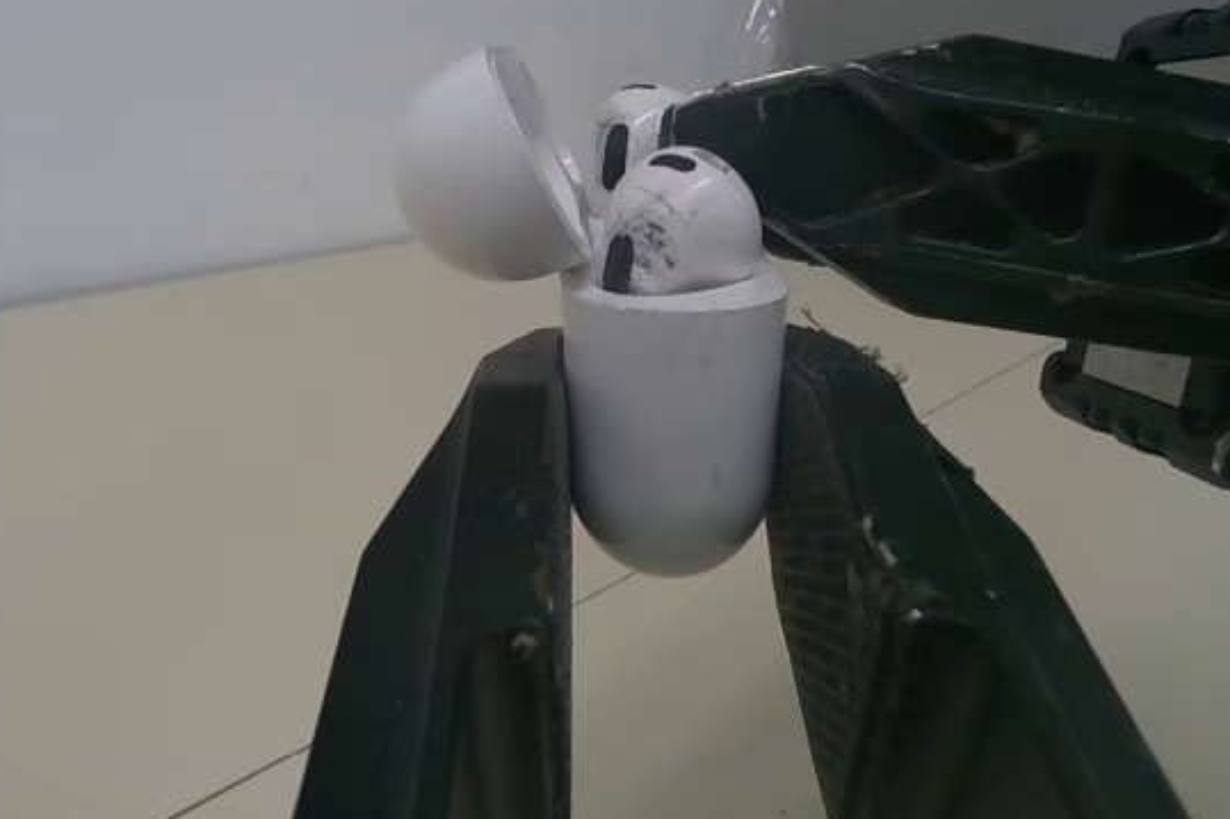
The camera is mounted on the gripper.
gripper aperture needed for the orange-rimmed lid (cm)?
not in frame
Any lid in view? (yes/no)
yes
